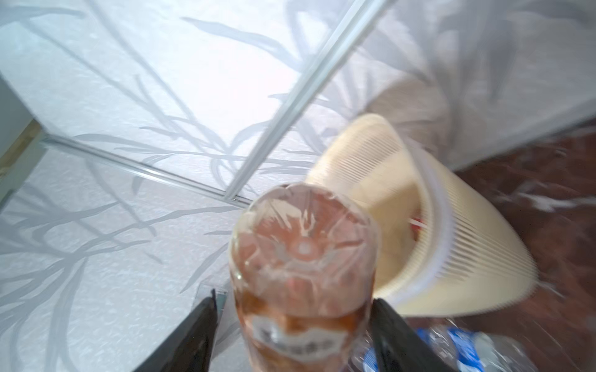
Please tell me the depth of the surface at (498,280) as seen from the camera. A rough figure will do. Approx. 0.28 m.
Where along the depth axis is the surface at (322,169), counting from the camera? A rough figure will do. Approx. 0.42 m.
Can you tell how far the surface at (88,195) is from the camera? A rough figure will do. Approx. 0.68 m.
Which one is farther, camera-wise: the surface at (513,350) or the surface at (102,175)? The surface at (102,175).
